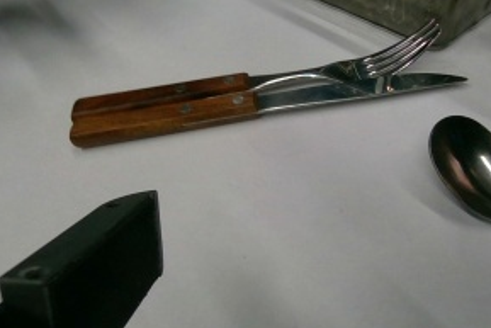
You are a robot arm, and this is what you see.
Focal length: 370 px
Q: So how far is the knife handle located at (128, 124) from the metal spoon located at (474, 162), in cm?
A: Roughly 16.3cm
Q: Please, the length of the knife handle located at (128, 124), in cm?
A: Roughly 9.8cm
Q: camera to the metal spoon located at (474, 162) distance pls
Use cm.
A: Roughly 14.0cm
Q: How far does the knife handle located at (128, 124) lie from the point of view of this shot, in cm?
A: Roughly 18.8cm
